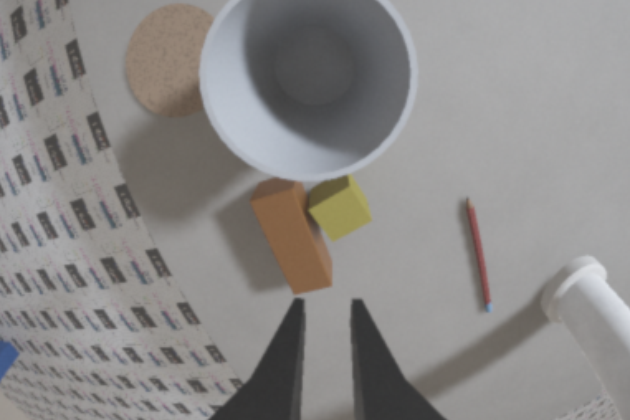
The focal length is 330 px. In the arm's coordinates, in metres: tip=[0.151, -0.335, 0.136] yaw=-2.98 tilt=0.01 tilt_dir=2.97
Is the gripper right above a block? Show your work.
Block: pixel (339, 205)
Spot straight below the gripper: (326, 175)
Gap right in the image ~ 0.009 m
Gap up in the image ~ -0.008 m
Image right, in the arm's axes = (cos(yaw), sin(yaw)) = (cos(-2.98), sin(-2.98)) = (-0.987, -0.161)
Image up, in the arm's axes = (-sin(yaw), cos(yaw)) = (0.161, -0.987)
Move = gap right * image right + gap up * image up = 0.009 * (-0.987, -0.161) + (-0.008) * (0.161, -0.987) = (-0.010, 0.006) m
New position = tip + move = (0.151, -0.335) + (-0.010, 0.006) = (0.141, -0.329) m
Length of the move = sqrt((-0.010)**2 + 0.006**2) = 0.012 m
Lined up (within 0.02 m)? 0.012 < 0.02, so yes
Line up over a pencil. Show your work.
Pencil: pixel (478, 253)
Spot straight below the gripper: (326, 175)
Gap right in the image ~ 0.139 m
Gap up in the image ~ -0.073 m
Image right, in the arm's axes = (cos(yaw), sin(yaw)) = (cos(-2.98), sin(-2.98)) = (-0.987, -0.161)
Image up, in the arm's axes = (-sin(yaw), cos(yaw)) = (0.161, -0.987)
Move = gap right * image right + gap up * image up = 0.139 * (-0.987, -0.161) + (-0.073) * (0.161, -0.987) = (-0.149, 0.050) m
New position = tip + move = (0.151, -0.335) + (-0.149, 0.050) = (0.002, -0.285) m
Length of the move = sqrt((-0.149)**2 + 0.050**2) = 0.157 m
Lined up before moving (within 0.02 m)? 0.157 >= 0.02, so no
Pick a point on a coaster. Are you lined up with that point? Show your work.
Coaster: pixel (169, 60)
Spot straight below the gripper: (326, 175)
Gap right in the image ~ -0.115 m
Gap up in the image ~ 0.095 m
Image right, in the arm's axes = (cos(yaw), sin(yaw)) = (cos(-2.98), sin(-2.98)) = (-0.987, -0.161)
Image up, in the arm's axes = (-sin(yaw), cos(yaw)) = (0.161, -0.987)
Move = gap right * image right + gap up * image up = -0.115 * (-0.987, -0.161) + 0.095 * (0.161, -0.987) = (0.129, -0.075) m
New position = tip + move = (0.151, -0.335) + (0.129, -0.075) = (0.280, -0.410) m
Length of the move = sqrt(0.129**2 + (-0.075)**2) = 0.149 m
Lined up (within 0.02 m)? 0.149 >= 0.02, so no
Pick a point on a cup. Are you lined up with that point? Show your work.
Cup: pixel (308, 73)
Spot straight below the gripper: (326, 175)
Gap right in the image ~ -0.013 m
Gap up in the image ~ 0.078 m
Image right, in the arm's axes = (cos(yaw), sin(yaw)) = (cos(-2.98), sin(-2.98)) = (-0.987, -0.161)
Image up, in the arm's axes = (-sin(yaw), cos(yaw)) = (0.161, -0.987)
Move = gap right * image right + gap up * image up = -0.013 * (-0.987, -0.161) + 0.078 * (0.161, -0.987) = (0.025, -0.075) m
New position = tip + move = (0.151, -0.335) + (0.025, -0.075) = (0.176, -0.410) m
Length of the move = sqrt(0.025**2 + (-0.075)**2) = 0.079 m
Lined up (within 0.02 m)? 0.079 >= 0.02, so no
